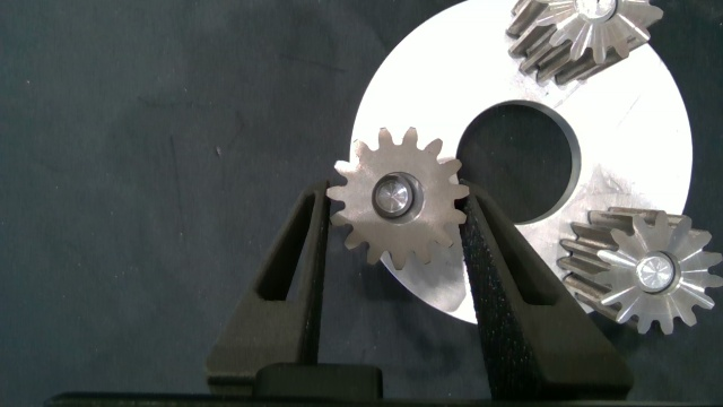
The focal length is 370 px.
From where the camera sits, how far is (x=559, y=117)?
0.494ft

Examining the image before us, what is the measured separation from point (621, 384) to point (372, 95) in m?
0.124

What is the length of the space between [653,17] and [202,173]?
0.582 feet

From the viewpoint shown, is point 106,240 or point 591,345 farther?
point 106,240

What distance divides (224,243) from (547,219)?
0.454ft

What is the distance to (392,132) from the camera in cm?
15.2

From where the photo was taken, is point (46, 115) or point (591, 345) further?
point (46, 115)

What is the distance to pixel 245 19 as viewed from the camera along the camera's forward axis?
15.9 centimetres

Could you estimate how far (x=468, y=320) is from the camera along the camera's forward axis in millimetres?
157

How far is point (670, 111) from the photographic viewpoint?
0.482ft

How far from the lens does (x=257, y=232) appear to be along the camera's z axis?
0.535ft

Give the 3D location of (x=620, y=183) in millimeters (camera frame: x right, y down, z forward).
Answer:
(106, -8, 149)

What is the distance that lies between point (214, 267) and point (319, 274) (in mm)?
95

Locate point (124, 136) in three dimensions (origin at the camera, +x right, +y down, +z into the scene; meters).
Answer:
(-0.106, -0.030, 0.163)

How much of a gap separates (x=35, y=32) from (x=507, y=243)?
214 mm

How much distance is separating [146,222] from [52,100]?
69 millimetres

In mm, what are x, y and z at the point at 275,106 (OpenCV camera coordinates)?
(-38, -42, 160)

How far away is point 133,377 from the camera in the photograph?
0.169 m

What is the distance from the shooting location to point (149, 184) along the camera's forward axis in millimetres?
164

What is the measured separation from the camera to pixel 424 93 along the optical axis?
0.151m

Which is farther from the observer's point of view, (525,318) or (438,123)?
(438,123)
